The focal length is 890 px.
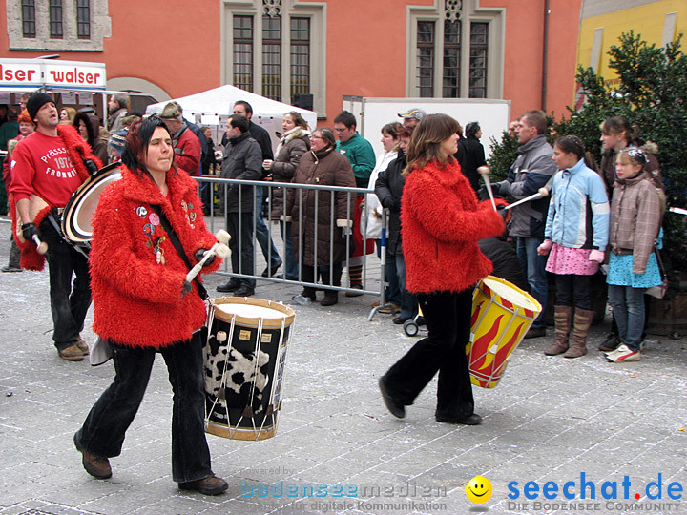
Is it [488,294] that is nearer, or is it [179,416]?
[179,416]

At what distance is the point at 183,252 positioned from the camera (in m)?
4.23

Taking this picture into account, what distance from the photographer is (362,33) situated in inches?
987

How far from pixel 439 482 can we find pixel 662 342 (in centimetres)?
380

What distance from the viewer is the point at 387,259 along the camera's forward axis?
28.1 feet

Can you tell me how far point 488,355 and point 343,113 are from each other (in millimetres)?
5184

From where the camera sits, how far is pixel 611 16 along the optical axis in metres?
9.08

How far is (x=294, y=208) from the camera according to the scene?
9.19 metres

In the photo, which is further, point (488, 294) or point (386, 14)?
point (386, 14)

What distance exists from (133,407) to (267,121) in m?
15.0

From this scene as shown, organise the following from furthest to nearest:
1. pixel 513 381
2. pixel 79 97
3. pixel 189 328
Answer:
pixel 79 97 > pixel 513 381 > pixel 189 328

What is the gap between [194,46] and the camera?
2391 cm

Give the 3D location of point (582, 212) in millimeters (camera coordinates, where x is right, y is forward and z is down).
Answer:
(1898, 7039, -360)

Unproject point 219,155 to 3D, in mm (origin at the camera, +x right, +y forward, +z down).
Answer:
(-2531, 18156, -2081)

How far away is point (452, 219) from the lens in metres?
5.11

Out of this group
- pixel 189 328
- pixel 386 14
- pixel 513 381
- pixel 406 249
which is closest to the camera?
pixel 189 328

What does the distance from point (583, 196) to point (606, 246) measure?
1.42ft

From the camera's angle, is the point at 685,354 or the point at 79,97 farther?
the point at 79,97

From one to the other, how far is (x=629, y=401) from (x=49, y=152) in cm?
460

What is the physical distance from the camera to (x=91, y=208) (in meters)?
5.99

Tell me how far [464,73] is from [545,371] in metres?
21.6

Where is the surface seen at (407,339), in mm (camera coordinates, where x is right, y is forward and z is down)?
(557, 7660, 713)

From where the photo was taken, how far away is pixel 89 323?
8211 mm
